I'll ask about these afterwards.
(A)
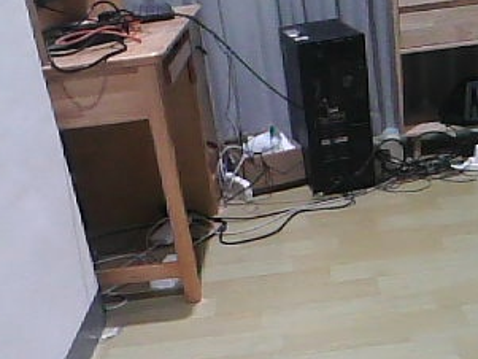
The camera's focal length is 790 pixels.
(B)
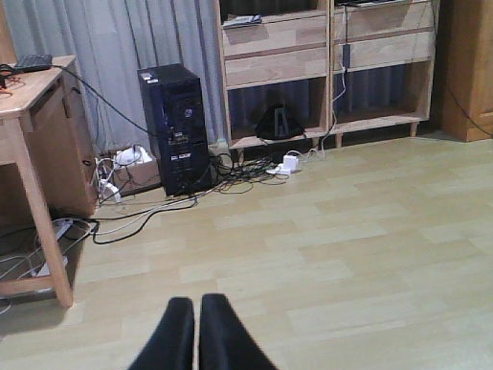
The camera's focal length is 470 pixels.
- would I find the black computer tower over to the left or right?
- left
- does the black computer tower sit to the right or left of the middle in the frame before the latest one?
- right
